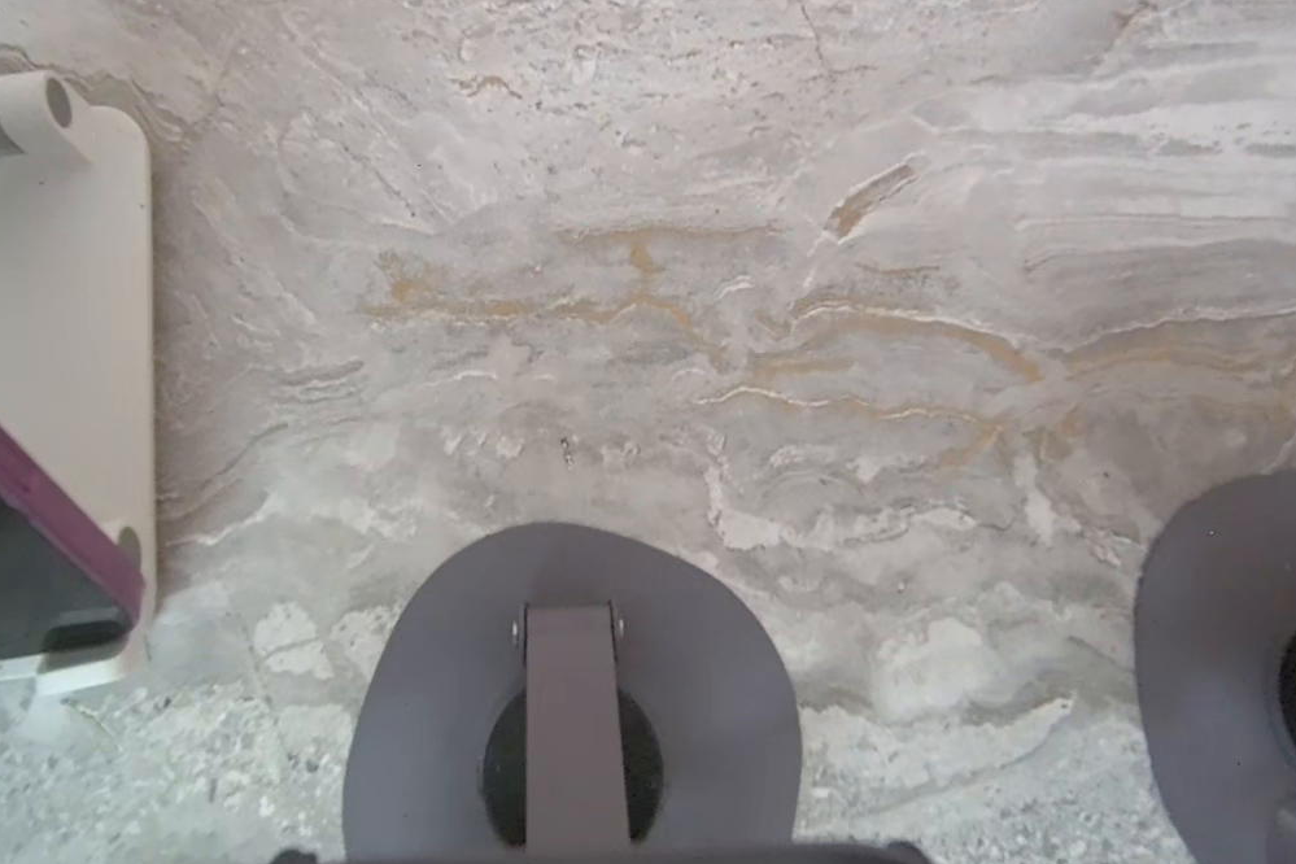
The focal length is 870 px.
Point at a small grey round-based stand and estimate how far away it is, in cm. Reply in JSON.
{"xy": [431, 711], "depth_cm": 16.5}
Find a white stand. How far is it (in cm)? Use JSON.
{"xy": [39, 283], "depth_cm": 17.6}
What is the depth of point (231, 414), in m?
0.18
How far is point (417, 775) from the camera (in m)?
0.16
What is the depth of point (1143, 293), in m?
0.19
